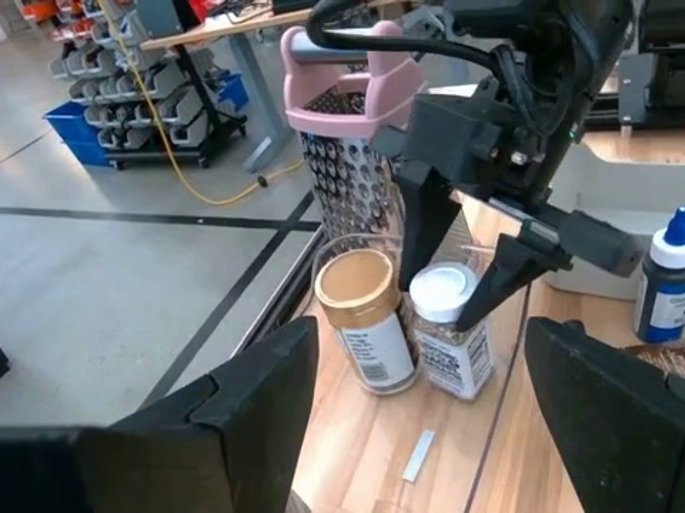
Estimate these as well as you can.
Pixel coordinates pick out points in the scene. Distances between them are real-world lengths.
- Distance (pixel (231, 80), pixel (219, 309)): 1.94 m
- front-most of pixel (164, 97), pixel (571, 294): pixel (571, 294)
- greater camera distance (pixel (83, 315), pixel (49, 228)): pixel (49, 228)
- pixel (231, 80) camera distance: 3.20 m
